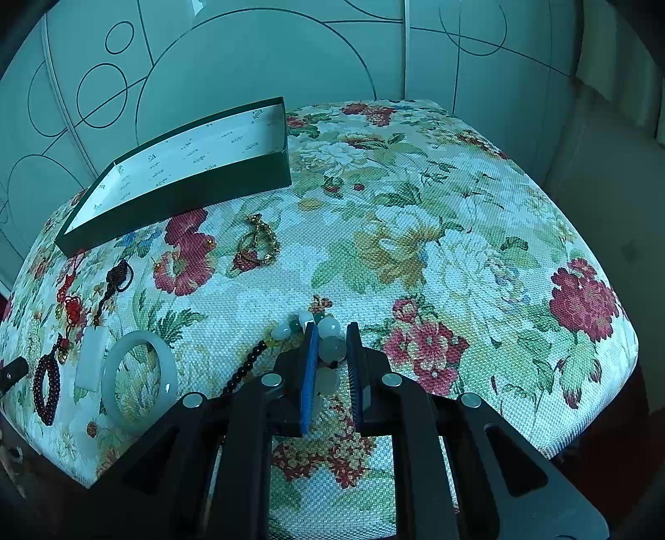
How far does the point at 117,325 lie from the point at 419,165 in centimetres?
30.7

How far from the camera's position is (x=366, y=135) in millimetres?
281

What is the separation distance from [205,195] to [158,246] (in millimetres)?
64

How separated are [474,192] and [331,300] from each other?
6.65 inches

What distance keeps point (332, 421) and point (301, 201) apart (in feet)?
0.535

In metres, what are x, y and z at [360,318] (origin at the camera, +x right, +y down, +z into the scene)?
(0.015, 0.028, 0.139)

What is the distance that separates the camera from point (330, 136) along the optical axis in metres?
0.285

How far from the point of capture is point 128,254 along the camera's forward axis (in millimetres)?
191

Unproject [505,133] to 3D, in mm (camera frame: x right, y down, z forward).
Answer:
(487, -380, 529)

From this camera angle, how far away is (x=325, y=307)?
145mm

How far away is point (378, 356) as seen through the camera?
0.094 meters

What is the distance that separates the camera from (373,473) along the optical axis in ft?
0.288

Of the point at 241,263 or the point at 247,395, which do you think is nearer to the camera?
the point at 247,395

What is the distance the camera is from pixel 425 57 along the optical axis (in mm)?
360

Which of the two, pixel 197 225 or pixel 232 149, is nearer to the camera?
pixel 197 225

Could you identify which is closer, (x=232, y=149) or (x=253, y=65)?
(x=232, y=149)

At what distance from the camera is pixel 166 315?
0.147 meters

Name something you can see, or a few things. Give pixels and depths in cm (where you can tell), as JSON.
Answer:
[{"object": "white oblong pendant", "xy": [91, 356]}, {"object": "gold chain bracelet", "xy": [258, 244]}, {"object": "pale bangle", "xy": [137, 379]}, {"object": "cloth", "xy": [457, 249], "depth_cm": 16.4}]
